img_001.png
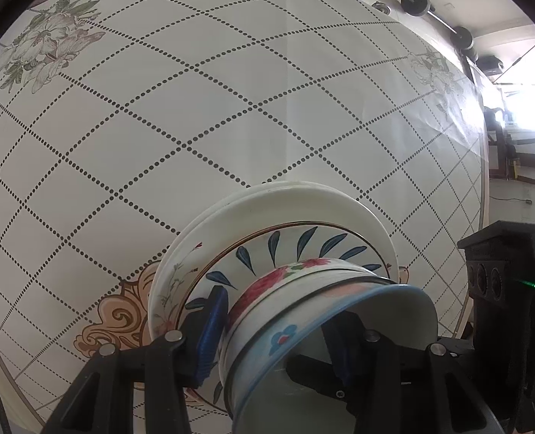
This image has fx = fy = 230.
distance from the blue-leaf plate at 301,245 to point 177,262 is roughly 8 centimeters
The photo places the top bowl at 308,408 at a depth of 10 centimeters.
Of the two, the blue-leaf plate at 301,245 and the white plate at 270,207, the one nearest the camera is the white plate.
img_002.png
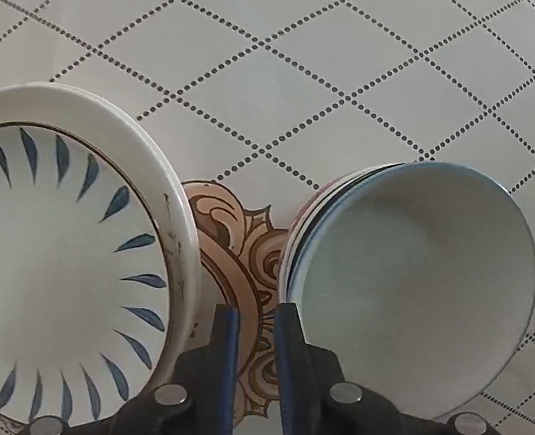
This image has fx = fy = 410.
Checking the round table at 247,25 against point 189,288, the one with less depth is point 189,288.
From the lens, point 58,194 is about 20 centimeters away.
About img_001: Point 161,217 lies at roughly 16 centimeters from the camera.
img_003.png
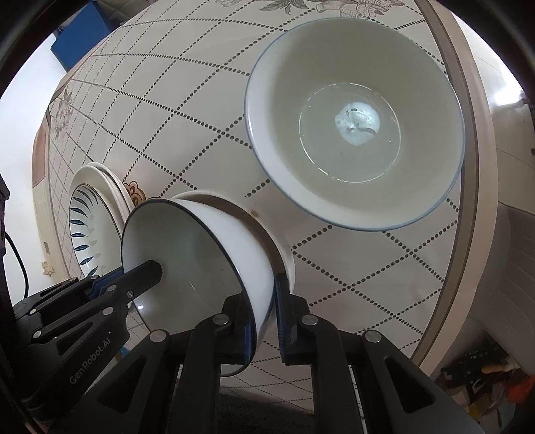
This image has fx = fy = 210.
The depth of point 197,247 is 14 centimeters.
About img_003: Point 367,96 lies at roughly 12 centimeters from the camera.
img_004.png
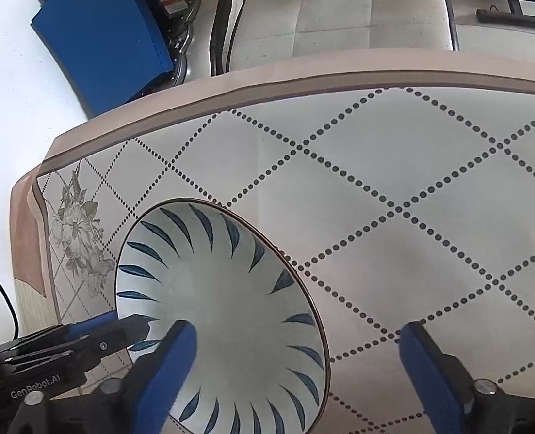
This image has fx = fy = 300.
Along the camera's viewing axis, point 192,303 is 21 centimeters out.
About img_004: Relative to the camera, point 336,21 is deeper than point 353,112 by 29 centimeters.
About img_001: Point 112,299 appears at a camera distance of 15 centimeters.
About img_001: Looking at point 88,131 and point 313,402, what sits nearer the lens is point 313,402.
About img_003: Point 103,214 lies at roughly 20 centimeters from the camera.
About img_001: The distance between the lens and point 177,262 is 13 centimeters.
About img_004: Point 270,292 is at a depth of 17 centimeters.
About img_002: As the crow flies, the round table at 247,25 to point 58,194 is 15 centimeters.
